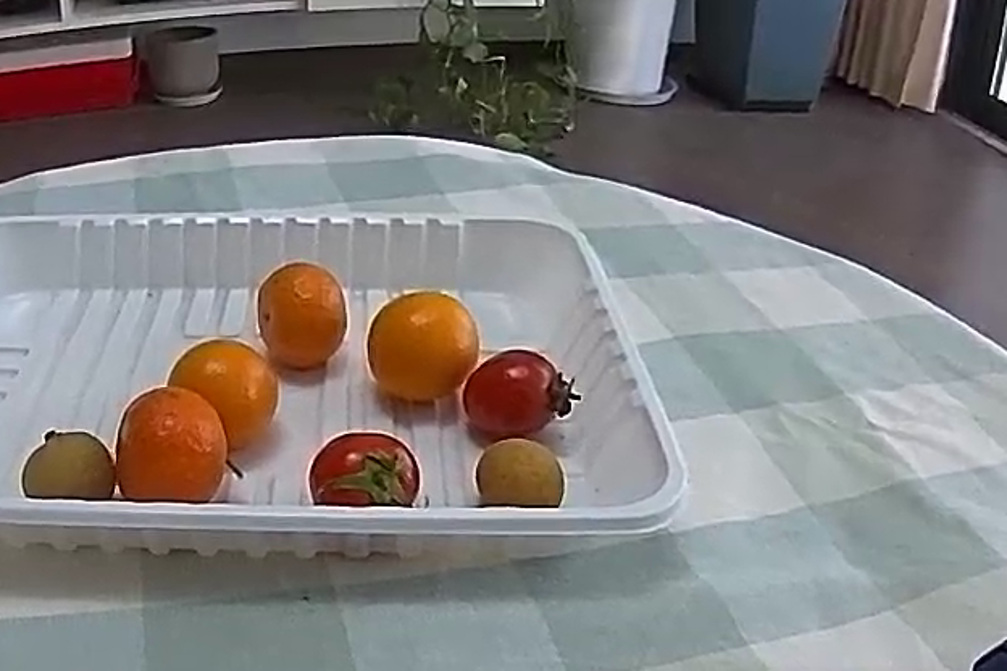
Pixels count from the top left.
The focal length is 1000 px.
Between the white tray and the orange at pixel (425, 349), which is further from where the shot was taken? the white tray
What's the minimum gripper opening that fits around the orange at pixel (425, 349) (meters)? ~0.038 metres
Next, the distance between the tomato at pixel (363, 465) and the white tray at pixel (31, 328). Use meters. ~0.189 metres
